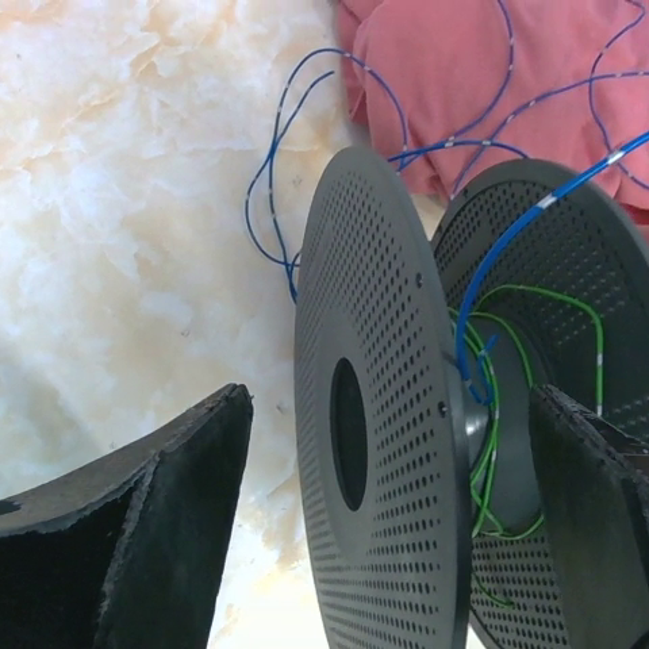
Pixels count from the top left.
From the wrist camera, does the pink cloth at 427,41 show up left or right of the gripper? right
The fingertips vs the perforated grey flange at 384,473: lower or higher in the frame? higher
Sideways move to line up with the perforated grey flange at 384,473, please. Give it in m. 0.001m left
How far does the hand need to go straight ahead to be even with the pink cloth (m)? 0.216m
